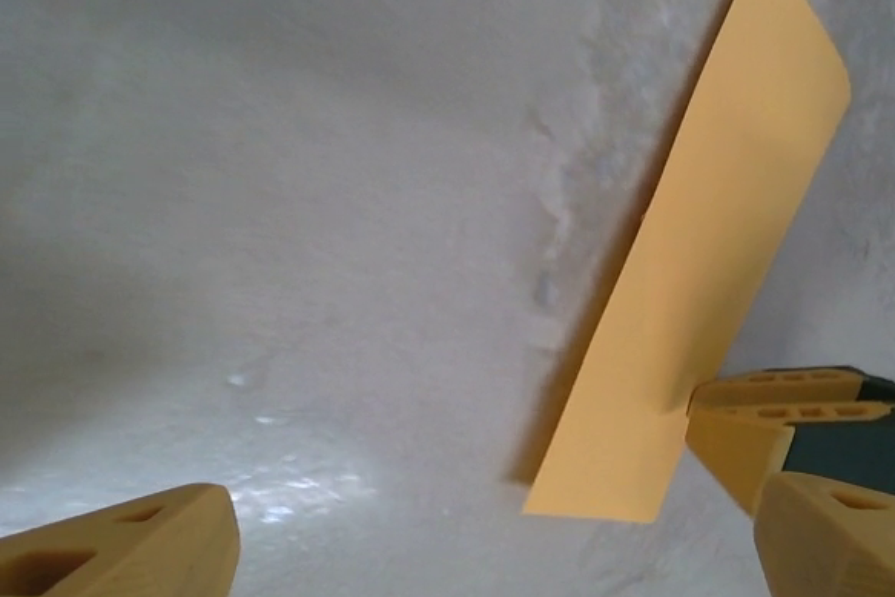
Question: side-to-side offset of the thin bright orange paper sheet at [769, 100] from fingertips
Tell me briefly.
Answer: Roughly 4.2 in right.

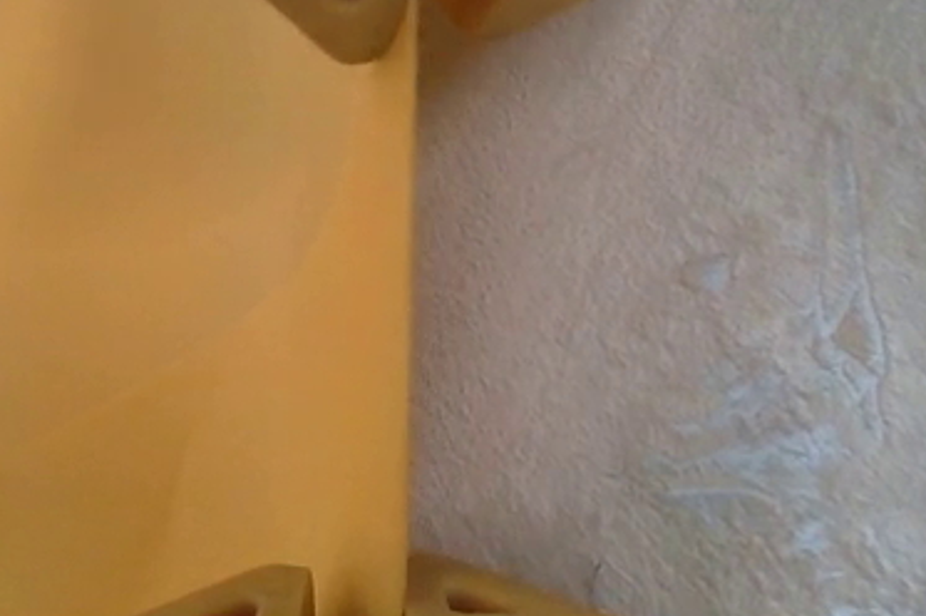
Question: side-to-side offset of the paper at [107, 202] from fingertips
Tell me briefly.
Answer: Roughly 1.2 in left.

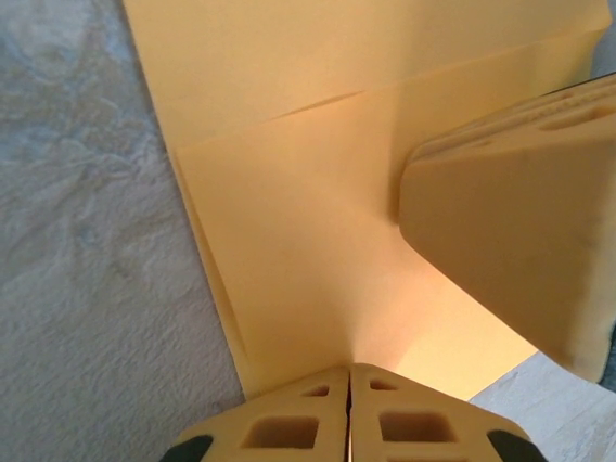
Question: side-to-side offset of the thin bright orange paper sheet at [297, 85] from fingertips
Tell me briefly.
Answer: Roughly 0.3 in left.

